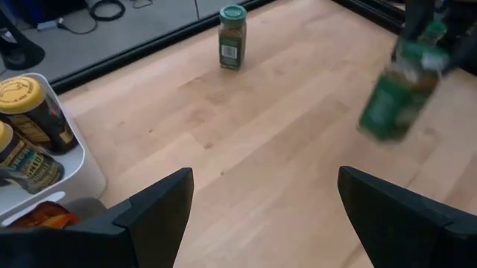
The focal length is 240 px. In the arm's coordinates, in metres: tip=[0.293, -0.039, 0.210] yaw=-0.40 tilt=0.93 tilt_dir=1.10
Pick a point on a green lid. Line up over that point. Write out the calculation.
Green lid: at (232, 12)
Going straight down, the gripper lands at: (233, 250)
Error right in the image: about -0.013 m
Error up in the image: about 0.344 m
Image right, in the arm's axes = (cos(yaw), sin(yaw)) = (cos(-0.40), sin(-0.40)) = (0.921, -0.389)
Image up, in the arm's axes = (-sin(yaw), cos(yaw)) = (0.389, 0.921)
Move = error right * image right + error up * image up = -0.013 * (0.921, -0.389) + 0.344 * (0.389, 0.921) = (0.122, 0.322) m
Goal = tip + move = (0.293, -0.039) + (0.122, 0.322) = (0.415, 0.283) m
Distance to move = sqrt(0.122^2 + 0.322^2) = 0.344 m
Already lined up (within 0.02 m)? 0.344 >= 0.02, so no
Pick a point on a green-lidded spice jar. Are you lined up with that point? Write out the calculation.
Green-lidded spice jar: at (232, 30)
Going straight down, the gripper lands at: (233, 250)
Error right in the image: about -0.011 m
Error up in the image: about 0.330 m
Image right, in the arm's axes = (cos(yaw), sin(yaw)) = (cos(-0.40), sin(-0.40)) = (0.921, -0.389)
Image up, in the arm's axes = (-sin(yaw), cos(yaw)) = (0.389, 0.921)
Move = error right * image right + error up * image up = -0.011 * (0.921, -0.389) + 0.330 * (0.389, 0.921) = (0.118, 0.308) m
Goal = tip + move = (0.293, -0.039) + (0.118, 0.308) = (0.411, 0.269) m
Distance to move = sqrt(0.118^2 + 0.308^2) = 0.330 m
Lined up (within 0.02 m)? 0.330 >= 0.02, so no
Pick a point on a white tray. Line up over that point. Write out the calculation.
White tray: at (82, 184)
Going straight down, the gripper lands at: (233, 250)
Error right in the image: about -0.184 m
Error up in the image: about 0.063 m
Image right, in the arm's axes = (cos(yaw), sin(yaw)) = (cos(-0.40), sin(-0.40)) = (0.921, -0.389)
Image up, in the arm's axes = (-sin(yaw), cos(yaw)) = (0.389, 0.921)
Move = error right * image right + error up * image up = -0.184 * (0.921, -0.389) + 0.063 * (0.389, 0.921) = (-0.145, 0.130) m
Goal = tip + move = (0.293, -0.039) + (-0.145, 0.130) = (0.148, 0.091) m
Distance to move = sqrt((-0.145)^2 + 0.130^2) = 0.195 m
Already lined up (within 0.02 m)? 0.195 >= 0.02, so no
